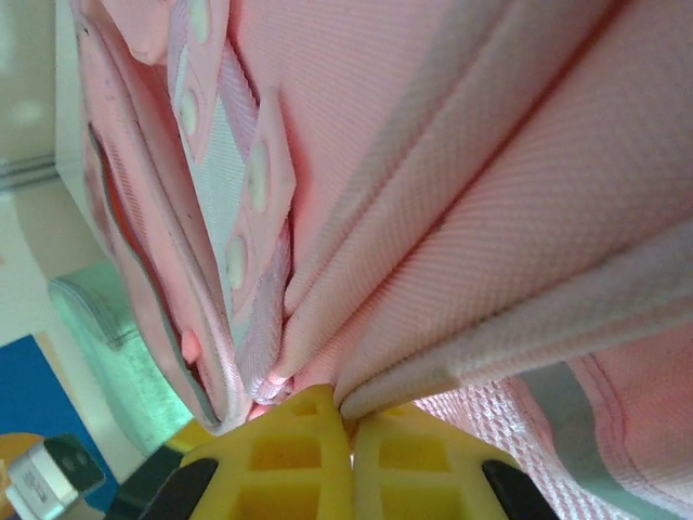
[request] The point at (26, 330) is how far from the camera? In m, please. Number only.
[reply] 0.618
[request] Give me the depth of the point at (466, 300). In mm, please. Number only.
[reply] 67
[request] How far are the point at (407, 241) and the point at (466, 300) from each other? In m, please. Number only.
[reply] 0.017
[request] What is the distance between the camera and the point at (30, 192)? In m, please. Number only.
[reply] 0.670
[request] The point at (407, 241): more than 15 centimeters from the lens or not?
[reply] No
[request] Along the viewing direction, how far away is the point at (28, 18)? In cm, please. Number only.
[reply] 42.7
